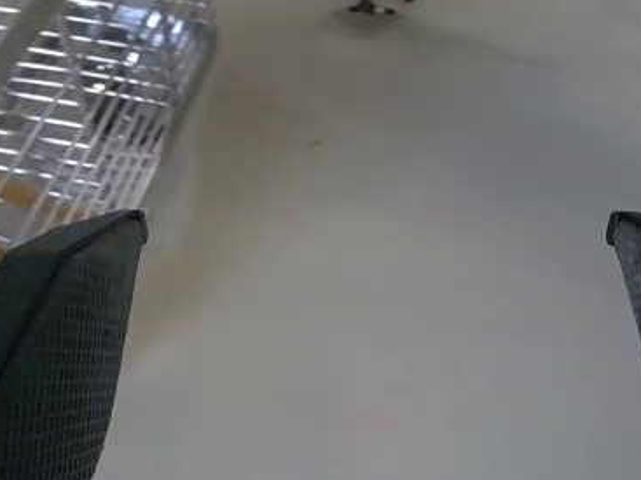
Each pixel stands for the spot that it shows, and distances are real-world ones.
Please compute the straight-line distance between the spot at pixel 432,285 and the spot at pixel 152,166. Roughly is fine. 13 centimetres
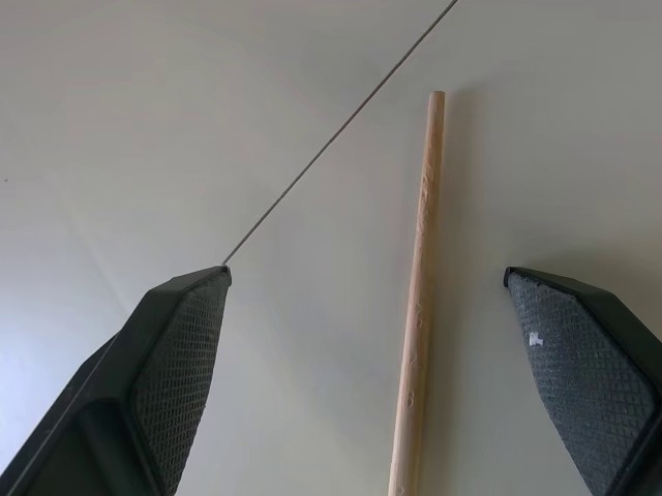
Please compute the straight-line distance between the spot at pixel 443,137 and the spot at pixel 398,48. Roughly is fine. 3 centimetres
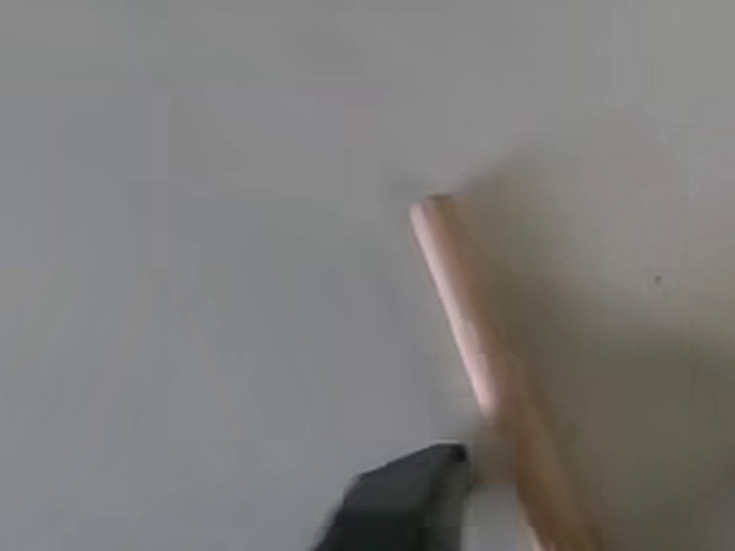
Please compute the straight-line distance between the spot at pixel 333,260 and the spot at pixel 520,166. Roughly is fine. 2 centimetres
